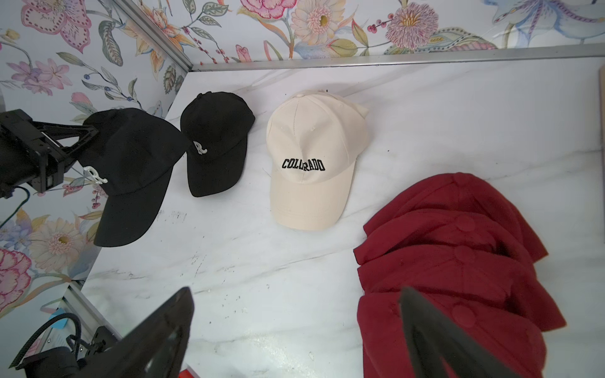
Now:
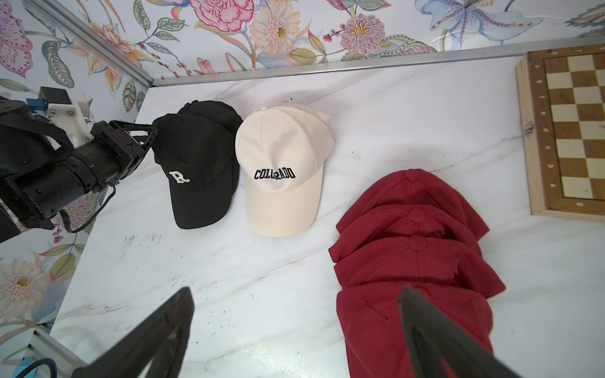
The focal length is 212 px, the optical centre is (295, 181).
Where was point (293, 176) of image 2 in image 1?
[323, 168]
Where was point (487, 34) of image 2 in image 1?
[565, 30]
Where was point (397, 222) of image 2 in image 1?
[439, 228]
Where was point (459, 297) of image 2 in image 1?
[511, 324]
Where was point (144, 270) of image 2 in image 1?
[167, 244]
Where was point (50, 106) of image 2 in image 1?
moved
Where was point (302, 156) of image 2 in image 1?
[334, 149]
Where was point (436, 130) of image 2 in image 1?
[489, 135]
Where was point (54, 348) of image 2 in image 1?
[84, 304]
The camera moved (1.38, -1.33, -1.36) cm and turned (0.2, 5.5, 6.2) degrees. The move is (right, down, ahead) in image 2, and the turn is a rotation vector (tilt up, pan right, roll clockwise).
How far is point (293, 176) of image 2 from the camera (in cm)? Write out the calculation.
Same point in image 1: (323, 168)
Lens distortion: small
Without the rotation = (323, 168) rotated by (-0.2, -5.5, -6.2) degrees = (301, 167)
Shift in y = 167 − 176 = -9 px, too small to triangulate
Estimated depth ≈ 38.3 cm
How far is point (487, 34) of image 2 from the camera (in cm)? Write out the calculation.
Same point in image 1: (565, 30)
Lens distortion: small, but non-square pixels can throw off triangulation
Estimated depth ≈ 39.6 cm
